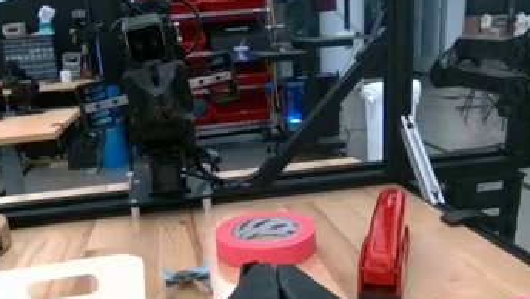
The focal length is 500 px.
Would the stapler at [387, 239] survive a crop that discards the left half of the image?
yes
Would a small pan to the left move the stapler closer to the edge of the picture?
yes
